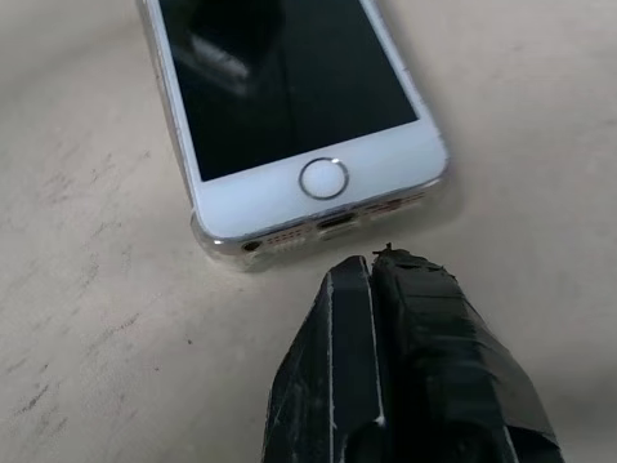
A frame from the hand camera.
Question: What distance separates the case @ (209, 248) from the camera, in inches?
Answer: 4.3

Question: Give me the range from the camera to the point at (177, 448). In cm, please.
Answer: 10.4

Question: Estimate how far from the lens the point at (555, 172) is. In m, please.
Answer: 0.122

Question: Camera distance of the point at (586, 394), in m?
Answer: 0.104

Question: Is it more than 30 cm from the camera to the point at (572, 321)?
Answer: no

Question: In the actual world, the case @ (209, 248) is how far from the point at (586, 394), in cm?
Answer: 8.5

